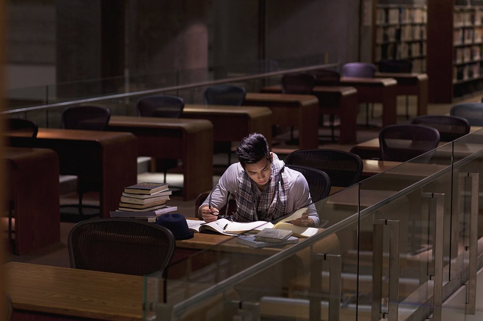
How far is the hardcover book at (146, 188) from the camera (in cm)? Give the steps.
Opposite edges: (124, 188), (168, 188)
True size ≈ 22.9 cm
Apparent size = 168 − 124 = 44 px
Focal length ≈ 1160 px
Distance = focal length × true size / apparent size = 1160 × 22.9 / 44 = 603.7 cm
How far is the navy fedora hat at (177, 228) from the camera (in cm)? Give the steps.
Opposite edges: (163, 214), (191, 238)
True size ≈ 17.8 cm
Apparent size = √((191 − 163)² + (238 − 214)²) = 37 px
Distance = focal length × true size / apparent size = 1160 × 17.8 / 37 = 558.1 cm
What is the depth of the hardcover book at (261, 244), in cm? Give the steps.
Opposite edges: (236, 241), (297, 242)
True size ≈ 19.7 cm
Apparent size = √((297 − 236)² + (242 − 241)²) = 61 px
Distance = focal length × true size / apparent size = 1160 × 19.7 / 61 = 374.6 cm
